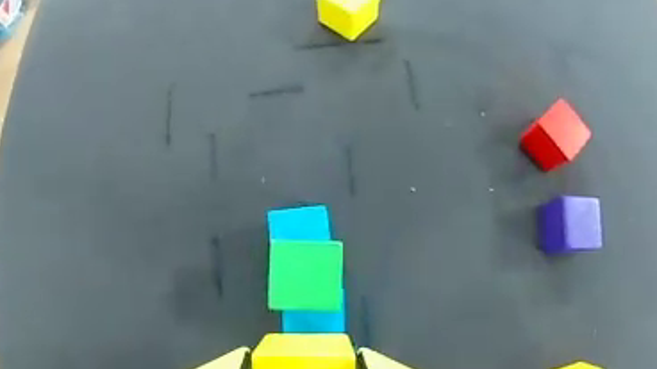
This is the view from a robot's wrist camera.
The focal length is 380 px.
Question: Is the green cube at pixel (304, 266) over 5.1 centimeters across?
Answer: no

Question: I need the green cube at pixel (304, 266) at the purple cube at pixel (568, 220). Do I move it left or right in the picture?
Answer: right

